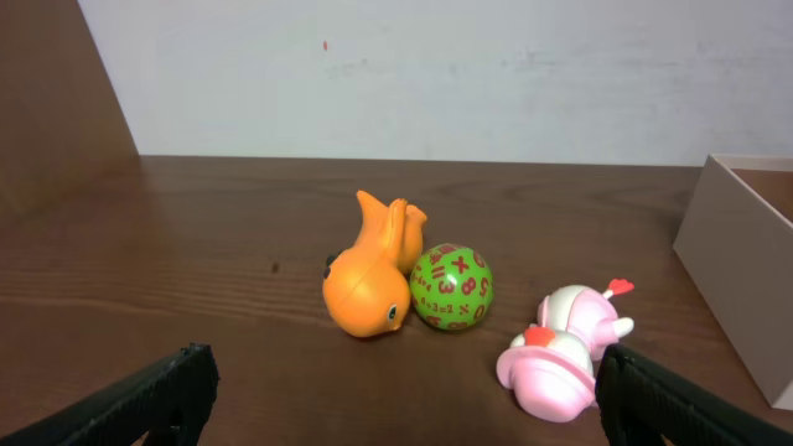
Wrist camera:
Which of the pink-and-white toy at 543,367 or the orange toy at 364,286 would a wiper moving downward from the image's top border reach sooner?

the orange toy

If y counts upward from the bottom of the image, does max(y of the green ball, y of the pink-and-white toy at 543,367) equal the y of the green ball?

yes

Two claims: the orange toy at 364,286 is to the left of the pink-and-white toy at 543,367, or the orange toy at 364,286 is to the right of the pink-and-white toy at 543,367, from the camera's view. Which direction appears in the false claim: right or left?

right

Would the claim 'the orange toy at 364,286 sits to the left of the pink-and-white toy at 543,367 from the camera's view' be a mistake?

no

